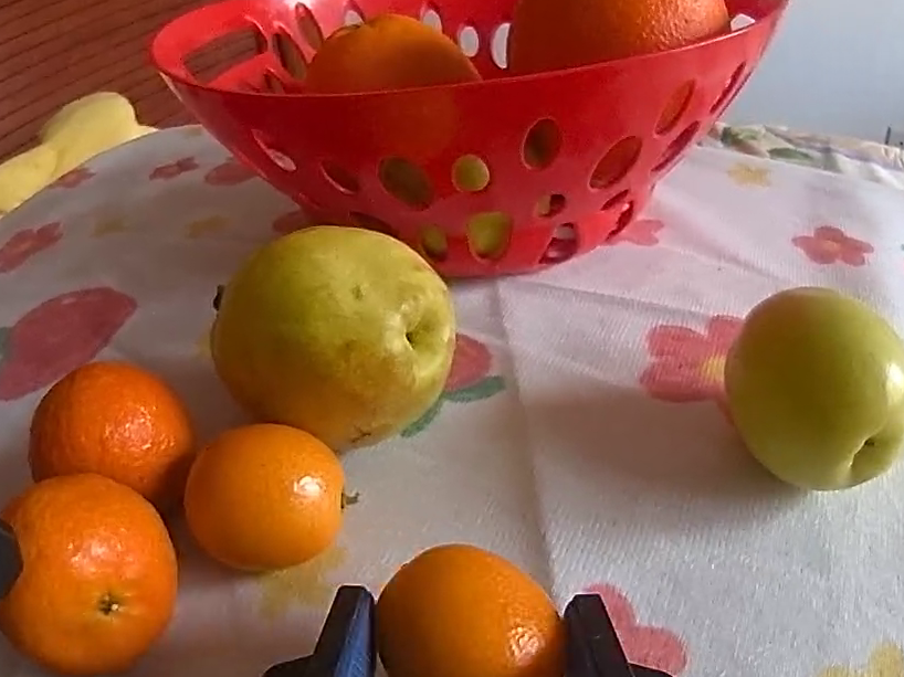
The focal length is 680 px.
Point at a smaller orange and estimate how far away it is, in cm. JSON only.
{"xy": [266, 488], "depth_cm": 14.3}
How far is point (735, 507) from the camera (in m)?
0.17
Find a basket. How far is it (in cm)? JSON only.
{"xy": [500, 175], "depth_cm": 18.4}
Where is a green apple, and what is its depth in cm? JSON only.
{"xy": [819, 379], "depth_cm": 14.1}
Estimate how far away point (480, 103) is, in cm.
15.7
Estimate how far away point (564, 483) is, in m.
0.18
